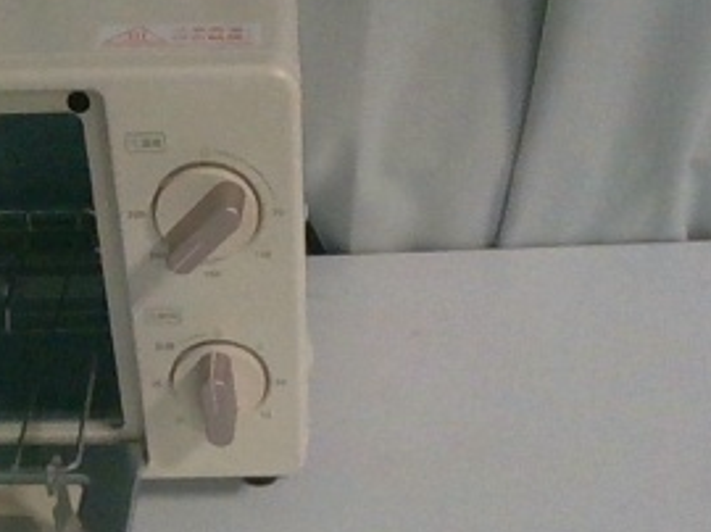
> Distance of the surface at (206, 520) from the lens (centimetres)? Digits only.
43.4
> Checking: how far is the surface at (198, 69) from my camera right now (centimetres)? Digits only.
31.5
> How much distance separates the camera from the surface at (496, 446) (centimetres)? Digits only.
48.0
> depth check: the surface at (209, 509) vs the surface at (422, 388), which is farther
surface at (422, 388)
